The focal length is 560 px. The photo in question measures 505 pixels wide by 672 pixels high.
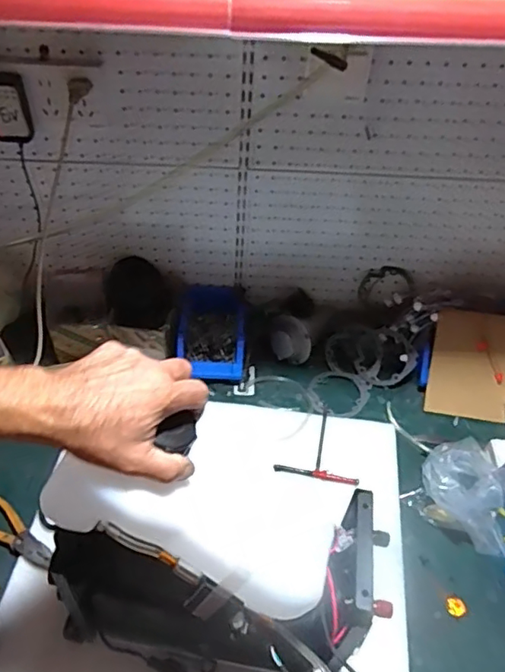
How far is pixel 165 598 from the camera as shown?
0.590 m

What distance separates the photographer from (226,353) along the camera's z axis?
1.035 meters

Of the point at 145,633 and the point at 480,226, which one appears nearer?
the point at 145,633

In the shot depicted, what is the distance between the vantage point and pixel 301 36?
0.497m

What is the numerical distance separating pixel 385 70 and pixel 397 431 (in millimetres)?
546

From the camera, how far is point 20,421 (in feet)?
1.283

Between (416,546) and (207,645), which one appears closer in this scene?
(207,645)

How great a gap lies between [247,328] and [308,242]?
0.643 feet

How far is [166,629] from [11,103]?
2.273ft

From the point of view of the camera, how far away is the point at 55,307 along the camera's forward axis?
3.494 feet

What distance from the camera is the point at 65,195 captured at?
0.929 meters

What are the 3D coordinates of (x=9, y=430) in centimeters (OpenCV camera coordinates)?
(-17.3, 6.8, 39.0)

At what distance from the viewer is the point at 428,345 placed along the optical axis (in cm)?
99.1

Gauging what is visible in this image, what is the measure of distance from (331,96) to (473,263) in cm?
40.8

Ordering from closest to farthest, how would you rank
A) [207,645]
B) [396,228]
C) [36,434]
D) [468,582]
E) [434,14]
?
[36,434]
[434,14]
[207,645]
[468,582]
[396,228]

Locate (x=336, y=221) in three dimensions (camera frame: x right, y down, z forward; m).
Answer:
(0.141, -0.193, 0.983)

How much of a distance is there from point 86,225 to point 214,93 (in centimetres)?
31.5

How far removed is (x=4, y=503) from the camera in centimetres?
79.9

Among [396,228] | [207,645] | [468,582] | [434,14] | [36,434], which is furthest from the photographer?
[396,228]

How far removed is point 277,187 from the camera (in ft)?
3.077

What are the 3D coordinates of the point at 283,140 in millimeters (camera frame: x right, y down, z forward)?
(45, -295, 877)

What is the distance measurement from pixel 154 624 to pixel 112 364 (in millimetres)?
352

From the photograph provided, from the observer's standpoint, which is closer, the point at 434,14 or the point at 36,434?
the point at 36,434
